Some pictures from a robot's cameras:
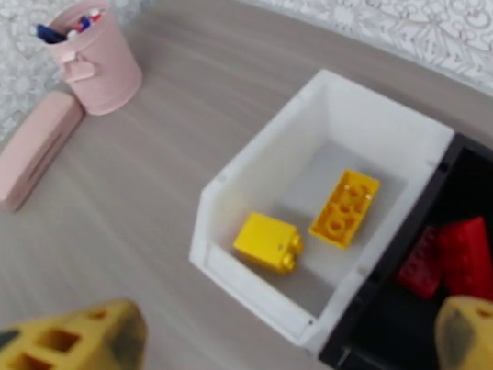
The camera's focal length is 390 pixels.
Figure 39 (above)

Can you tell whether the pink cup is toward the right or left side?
left

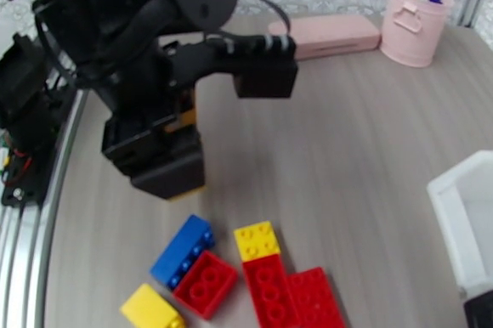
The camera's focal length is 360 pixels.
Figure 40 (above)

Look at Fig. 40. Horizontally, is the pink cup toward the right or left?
right

